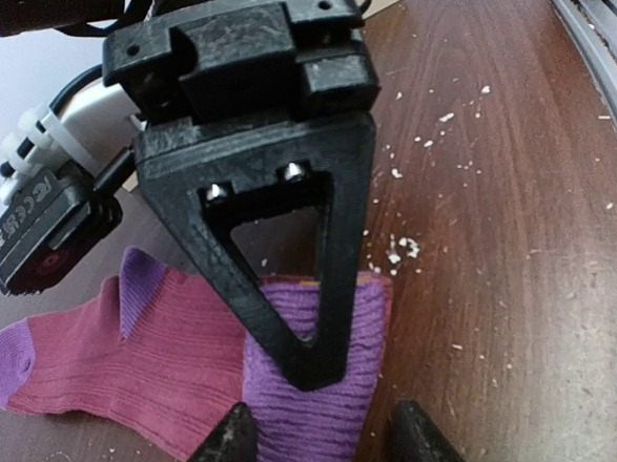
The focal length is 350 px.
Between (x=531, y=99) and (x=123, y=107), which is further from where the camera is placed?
(x=531, y=99)

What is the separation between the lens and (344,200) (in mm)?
92

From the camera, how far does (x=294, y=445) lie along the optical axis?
0.089m

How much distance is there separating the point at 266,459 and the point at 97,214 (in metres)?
0.094

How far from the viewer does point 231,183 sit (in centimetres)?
8.9

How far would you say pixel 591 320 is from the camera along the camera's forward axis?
8.6 cm

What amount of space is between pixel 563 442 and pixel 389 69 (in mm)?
233

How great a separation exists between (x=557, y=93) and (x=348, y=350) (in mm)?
170

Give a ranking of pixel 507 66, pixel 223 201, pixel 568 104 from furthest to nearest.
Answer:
pixel 507 66 > pixel 568 104 > pixel 223 201

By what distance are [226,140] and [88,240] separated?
0.232 ft

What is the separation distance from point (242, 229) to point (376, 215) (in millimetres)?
75

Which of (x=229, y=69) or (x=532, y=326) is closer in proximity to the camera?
(x=229, y=69)

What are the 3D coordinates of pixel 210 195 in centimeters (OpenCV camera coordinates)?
(-2.5, -0.9, 8.8)

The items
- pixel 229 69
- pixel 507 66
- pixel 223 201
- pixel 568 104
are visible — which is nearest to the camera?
pixel 229 69

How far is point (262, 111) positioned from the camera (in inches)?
3.44

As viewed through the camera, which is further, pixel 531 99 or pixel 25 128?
pixel 531 99

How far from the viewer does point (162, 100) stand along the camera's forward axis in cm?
8.1

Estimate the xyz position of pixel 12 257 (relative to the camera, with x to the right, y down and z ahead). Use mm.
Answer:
(-99, 8, 90)

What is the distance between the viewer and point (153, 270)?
0.178 meters

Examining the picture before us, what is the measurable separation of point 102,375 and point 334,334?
141mm

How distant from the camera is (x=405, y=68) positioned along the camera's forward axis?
21.8 centimetres

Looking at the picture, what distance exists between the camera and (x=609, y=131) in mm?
119

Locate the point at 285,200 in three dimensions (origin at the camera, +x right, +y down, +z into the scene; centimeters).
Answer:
(-0.7, -1.0, 10.9)
